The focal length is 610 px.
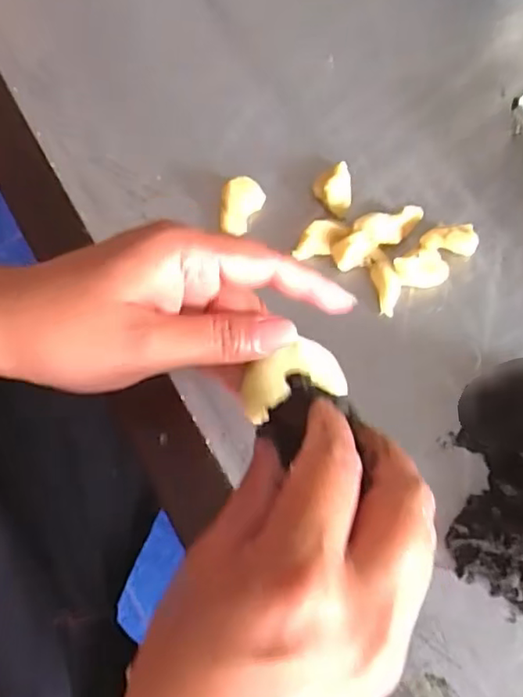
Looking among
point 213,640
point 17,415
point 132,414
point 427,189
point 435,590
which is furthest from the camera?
point 17,415

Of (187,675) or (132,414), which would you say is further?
(132,414)

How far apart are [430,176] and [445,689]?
28.8cm

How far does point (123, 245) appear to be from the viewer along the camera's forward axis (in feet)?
0.823

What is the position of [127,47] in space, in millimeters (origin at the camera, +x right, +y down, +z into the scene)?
(-92, -206, 427)

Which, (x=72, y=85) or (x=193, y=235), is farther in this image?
(x=72, y=85)

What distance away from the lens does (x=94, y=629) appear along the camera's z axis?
43.5 centimetres

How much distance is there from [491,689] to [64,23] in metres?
0.487

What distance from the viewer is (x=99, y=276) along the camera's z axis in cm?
24.3

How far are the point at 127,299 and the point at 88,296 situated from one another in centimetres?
1.5

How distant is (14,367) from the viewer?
25.1 cm

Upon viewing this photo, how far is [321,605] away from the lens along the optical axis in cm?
17.4

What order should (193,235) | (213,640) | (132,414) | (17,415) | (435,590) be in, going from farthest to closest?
(17,415) > (132,414) > (435,590) > (193,235) > (213,640)

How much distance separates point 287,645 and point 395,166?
11.90 inches

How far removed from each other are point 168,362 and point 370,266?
0.154 metres

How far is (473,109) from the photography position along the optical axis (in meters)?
0.402

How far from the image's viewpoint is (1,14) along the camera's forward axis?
44.0cm

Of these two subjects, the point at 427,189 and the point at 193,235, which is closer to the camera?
the point at 193,235

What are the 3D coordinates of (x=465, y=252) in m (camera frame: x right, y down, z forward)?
(0.120, -0.056, 0.354)

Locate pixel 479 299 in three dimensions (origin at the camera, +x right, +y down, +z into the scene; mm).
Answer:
(127, -28, 350)

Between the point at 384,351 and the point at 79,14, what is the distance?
32.3 centimetres

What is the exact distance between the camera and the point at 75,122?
402 millimetres

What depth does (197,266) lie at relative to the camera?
25.5cm
